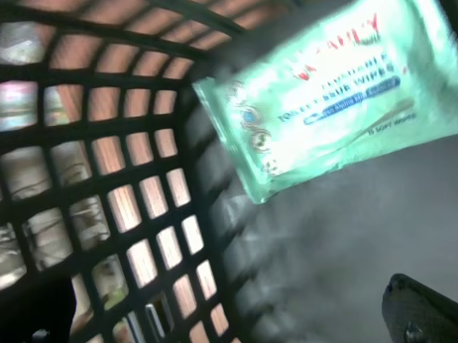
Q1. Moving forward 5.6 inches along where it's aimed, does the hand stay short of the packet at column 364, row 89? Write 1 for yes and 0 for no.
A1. 0

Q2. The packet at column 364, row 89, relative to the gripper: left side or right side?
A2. right

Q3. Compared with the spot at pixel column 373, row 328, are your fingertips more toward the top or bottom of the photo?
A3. top

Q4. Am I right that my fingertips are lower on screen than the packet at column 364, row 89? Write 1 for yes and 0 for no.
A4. 1

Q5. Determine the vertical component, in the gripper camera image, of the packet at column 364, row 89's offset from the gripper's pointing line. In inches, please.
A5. up: 1.6 inches

